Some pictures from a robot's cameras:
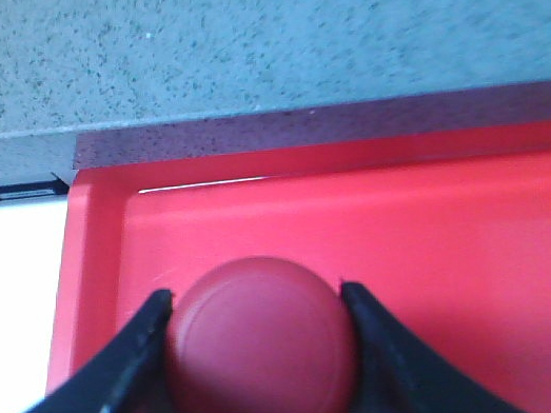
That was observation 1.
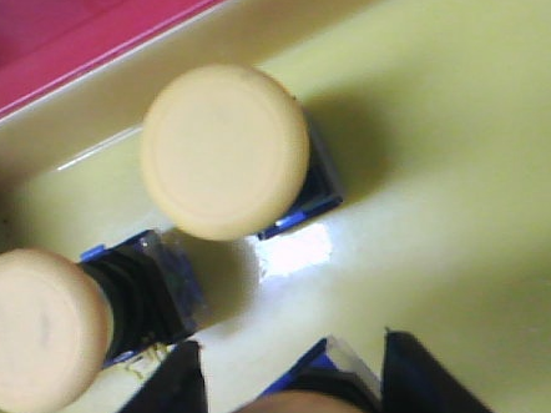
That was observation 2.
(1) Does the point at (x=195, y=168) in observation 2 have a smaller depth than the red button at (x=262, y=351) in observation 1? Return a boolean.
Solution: False
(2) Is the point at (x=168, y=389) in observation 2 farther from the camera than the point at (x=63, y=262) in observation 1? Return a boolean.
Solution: False
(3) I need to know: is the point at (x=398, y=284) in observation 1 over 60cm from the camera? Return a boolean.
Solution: False
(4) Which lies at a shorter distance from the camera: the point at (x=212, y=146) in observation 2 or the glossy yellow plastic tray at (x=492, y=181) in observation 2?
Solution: point at (x=212, y=146) in observation 2
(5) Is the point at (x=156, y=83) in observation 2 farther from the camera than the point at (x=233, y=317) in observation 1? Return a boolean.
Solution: True
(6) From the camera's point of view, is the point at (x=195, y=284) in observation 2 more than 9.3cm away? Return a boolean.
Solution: True
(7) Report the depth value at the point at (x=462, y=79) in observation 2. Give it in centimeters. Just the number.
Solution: 19.8
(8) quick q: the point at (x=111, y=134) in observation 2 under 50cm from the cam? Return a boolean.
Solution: True
